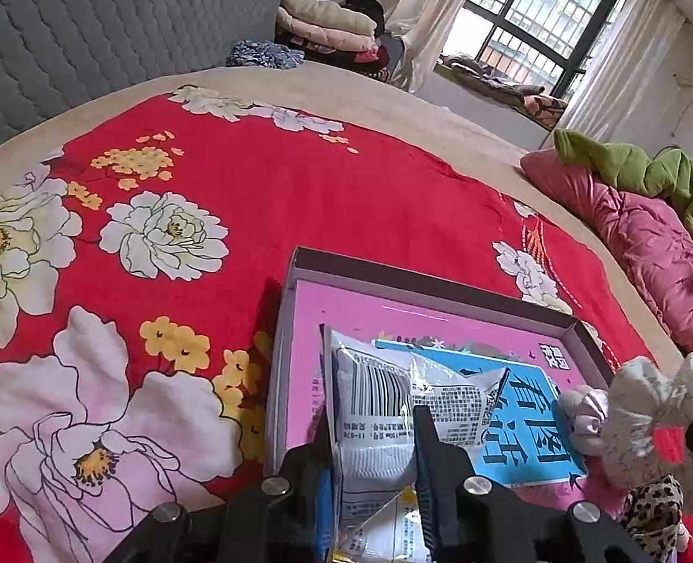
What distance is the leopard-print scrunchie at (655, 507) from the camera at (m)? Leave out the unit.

0.096

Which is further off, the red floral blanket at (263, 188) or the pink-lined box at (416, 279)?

red floral blanket

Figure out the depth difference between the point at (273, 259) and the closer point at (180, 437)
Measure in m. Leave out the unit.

0.130

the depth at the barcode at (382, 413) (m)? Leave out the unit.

0.095

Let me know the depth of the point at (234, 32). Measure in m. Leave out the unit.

0.967

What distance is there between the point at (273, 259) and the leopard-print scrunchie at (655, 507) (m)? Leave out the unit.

0.300

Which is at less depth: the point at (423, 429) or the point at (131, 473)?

point at (423, 429)

